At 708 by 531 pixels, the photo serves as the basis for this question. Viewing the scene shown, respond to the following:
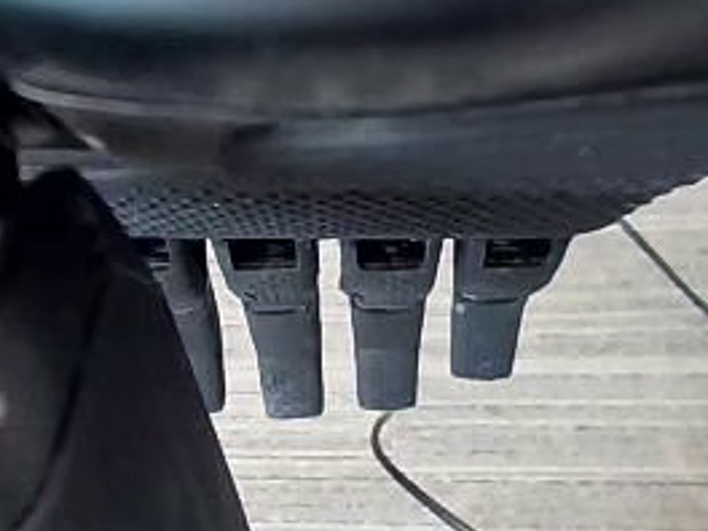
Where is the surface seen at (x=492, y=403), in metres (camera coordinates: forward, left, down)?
(0.657, -0.113, 0.113)

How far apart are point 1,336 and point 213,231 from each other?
47 mm

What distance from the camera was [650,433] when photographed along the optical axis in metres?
0.626

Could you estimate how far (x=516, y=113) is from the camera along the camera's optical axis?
0.217 feet

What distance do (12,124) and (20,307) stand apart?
0.047 ft

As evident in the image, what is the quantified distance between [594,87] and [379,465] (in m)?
0.629

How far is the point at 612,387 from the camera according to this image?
637 mm

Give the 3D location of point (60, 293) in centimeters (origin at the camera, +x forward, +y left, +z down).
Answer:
(5.3, 1.9, 0.2)

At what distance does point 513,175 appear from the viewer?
0.077 m

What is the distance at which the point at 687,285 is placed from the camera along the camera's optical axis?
63.6 cm

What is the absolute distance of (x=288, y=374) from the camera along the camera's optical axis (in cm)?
16.8

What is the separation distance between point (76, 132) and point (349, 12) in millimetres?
23

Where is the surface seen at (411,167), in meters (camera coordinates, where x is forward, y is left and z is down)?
(0.073, -0.005, -0.009)

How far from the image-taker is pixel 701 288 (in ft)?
2.076

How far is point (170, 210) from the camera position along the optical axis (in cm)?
8.4

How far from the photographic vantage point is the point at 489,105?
65 mm

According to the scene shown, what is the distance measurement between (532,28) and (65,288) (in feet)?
0.121
